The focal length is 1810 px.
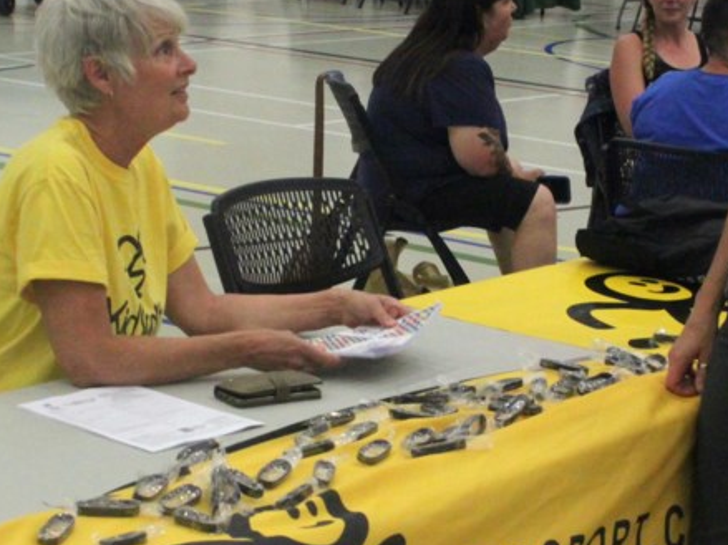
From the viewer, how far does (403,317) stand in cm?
276

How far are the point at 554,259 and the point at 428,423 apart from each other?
2.73 m

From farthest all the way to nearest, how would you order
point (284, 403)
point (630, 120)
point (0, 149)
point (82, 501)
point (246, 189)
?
point (0, 149), point (630, 120), point (246, 189), point (284, 403), point (82, 501)

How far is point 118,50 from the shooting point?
254 centimetres

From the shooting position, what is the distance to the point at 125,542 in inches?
73.8

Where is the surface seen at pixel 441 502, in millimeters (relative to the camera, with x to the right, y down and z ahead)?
(89, 264, 2075)

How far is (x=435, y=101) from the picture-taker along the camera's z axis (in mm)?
4550

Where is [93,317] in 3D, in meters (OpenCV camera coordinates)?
(-0.36, 0.06, 2.44)

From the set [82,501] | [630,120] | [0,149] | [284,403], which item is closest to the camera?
[82,501]

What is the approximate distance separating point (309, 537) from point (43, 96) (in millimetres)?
7502

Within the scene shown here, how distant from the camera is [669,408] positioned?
247 cm

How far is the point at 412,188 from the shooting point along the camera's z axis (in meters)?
4.65

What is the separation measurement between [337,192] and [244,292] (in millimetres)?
294

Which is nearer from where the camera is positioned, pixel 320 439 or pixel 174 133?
pixel 320 439

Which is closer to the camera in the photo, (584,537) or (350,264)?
(584,537)

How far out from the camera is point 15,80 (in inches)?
384

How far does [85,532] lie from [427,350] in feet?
3.08

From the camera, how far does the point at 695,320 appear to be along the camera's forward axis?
8.17ft

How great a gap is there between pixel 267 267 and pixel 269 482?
1394mm

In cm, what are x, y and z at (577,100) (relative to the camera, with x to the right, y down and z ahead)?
(118, -95, 996)

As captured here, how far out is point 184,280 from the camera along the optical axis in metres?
2.82

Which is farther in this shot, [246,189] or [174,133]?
[174,133]

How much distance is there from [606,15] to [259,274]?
11.8 m
